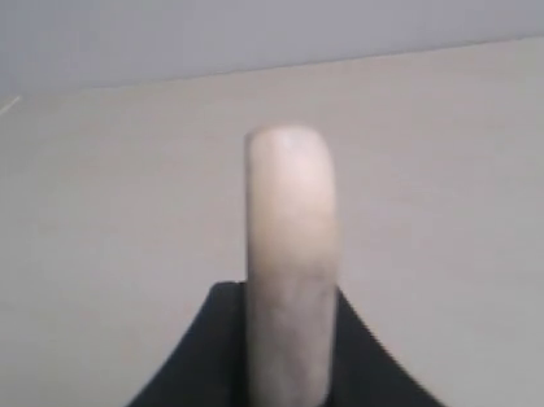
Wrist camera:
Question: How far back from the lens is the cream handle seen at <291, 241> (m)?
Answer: 0.079m

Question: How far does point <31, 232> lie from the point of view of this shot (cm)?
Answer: 53.0cm

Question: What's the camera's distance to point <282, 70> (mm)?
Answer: 563mm

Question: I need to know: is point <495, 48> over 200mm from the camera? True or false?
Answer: True

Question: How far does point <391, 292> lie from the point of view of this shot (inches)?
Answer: 12.6in

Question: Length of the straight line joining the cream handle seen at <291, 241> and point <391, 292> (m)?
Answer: 0.250m

